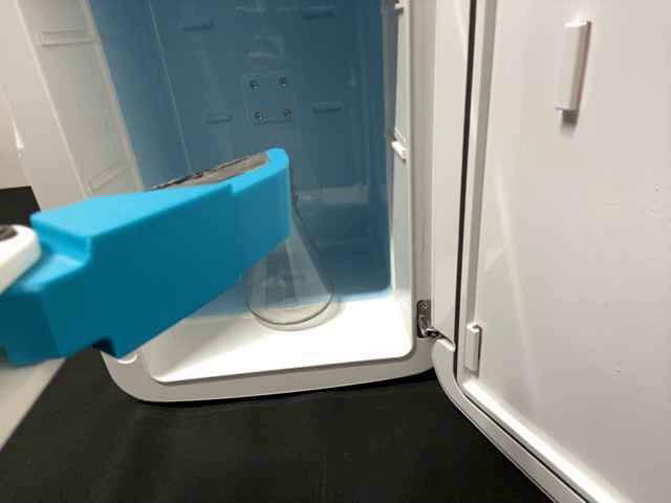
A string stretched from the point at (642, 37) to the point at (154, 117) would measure 15 inches.
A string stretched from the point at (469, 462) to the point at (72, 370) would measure 14 inches.
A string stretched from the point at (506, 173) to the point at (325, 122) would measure 11 inches.
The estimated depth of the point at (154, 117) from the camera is 17 inches.
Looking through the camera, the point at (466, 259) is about 11 inches away.
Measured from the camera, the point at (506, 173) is 10 inches away.
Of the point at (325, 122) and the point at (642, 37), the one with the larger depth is the point at (325, 122).
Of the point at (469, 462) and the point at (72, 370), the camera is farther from the point at (72, 370).
